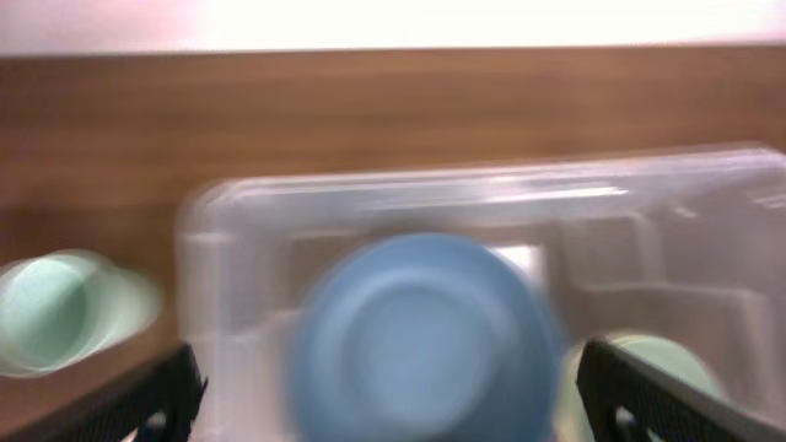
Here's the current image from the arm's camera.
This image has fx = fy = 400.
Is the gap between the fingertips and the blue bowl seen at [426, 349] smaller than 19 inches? yes
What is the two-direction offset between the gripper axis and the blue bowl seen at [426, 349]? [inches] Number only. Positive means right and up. (1.1, -6.6)
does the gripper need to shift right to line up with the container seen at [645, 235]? yes
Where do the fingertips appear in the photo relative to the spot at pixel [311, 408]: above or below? above
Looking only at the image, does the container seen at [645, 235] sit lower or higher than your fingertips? higher
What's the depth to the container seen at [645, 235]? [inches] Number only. 15.1
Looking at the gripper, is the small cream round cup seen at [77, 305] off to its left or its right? left
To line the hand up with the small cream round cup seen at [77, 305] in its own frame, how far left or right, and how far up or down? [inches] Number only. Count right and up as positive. (-9.2, -4.5)
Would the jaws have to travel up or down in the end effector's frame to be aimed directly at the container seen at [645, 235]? down
